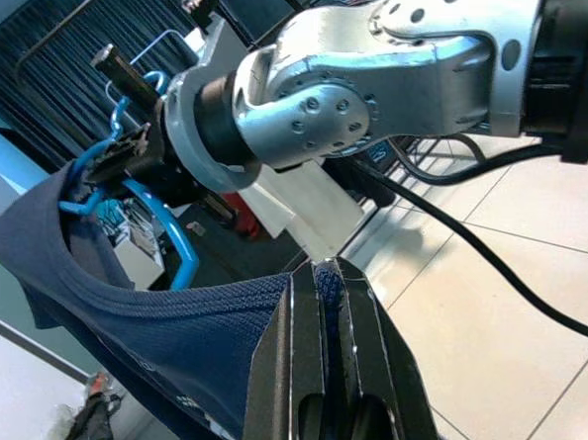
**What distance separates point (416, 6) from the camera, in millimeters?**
165 millimeters from the camera.

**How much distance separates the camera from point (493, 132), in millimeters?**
Estimated at 185 millimeters.

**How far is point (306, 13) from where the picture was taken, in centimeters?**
Looks like 19 centimeters.

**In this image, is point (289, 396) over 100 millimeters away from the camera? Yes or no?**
No

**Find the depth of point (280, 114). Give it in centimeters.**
19 centimeters.

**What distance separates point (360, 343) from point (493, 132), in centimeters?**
About 15 centimeters apart.

